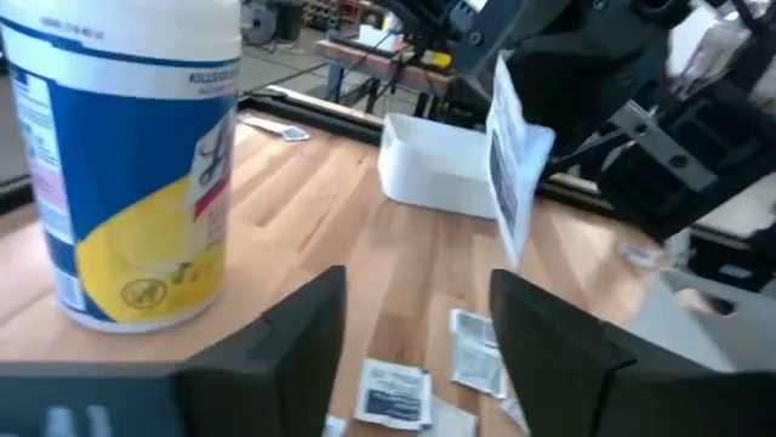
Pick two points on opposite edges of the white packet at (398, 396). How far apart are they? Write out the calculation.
True span ≈ 5.1 cm
Endpoints: (360, 389), (431, 403)
Apparent span = √((431 - 360)² + (403 - 389)²) = 72 px
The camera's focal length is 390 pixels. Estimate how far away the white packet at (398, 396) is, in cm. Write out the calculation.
Depth = focal length · true span / apparent span = 390 · 5.1 / 72 = 27.6 cm
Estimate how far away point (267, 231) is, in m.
0.402
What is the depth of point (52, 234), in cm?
22.3
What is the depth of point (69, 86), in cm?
17.6
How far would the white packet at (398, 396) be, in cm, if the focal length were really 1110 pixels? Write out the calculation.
Depth = focal length · true span / apparent span = 1110 · 5.1 / 72 = 78.6 cm
